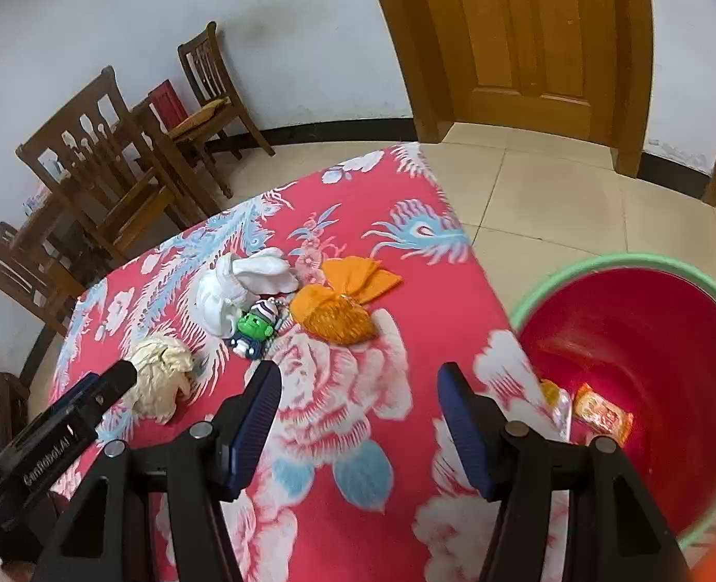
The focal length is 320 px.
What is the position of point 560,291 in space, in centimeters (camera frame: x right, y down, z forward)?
(16.1, 0.1, 21.7)

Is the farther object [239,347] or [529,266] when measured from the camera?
[529,266]

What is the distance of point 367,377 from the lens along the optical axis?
0.183m

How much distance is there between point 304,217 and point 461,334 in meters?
0.189

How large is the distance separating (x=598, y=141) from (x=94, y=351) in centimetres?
170.2

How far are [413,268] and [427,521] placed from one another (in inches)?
6.36

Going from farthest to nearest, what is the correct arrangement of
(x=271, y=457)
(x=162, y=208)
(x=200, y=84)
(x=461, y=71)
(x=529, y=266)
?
(x=200, y=84) > (x=461, y=71) > (x=162, y=208) > (x=529, y=266) > (x=271, y=457)

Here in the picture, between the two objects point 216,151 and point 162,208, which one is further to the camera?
point 216,151

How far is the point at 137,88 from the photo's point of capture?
5.603 feet

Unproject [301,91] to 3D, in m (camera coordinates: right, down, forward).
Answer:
(-0.290, -1.017, 1.382)

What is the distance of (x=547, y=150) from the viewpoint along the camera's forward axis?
3.469 feet

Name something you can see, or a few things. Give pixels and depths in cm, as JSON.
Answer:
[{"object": "crumpled cream paper ball", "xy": [161, 377], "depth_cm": 19.4}, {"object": "white sock", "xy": [239, 284], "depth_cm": 21.7}, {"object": "red floral tablecloth", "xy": [363, 450], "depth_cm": 15.7}]

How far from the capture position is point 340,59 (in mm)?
1142

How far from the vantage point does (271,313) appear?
221mm

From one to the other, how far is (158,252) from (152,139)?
1.029 metres

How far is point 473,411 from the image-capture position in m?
0.084

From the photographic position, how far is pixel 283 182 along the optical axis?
150.1 centimetres

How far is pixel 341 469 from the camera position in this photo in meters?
0.154
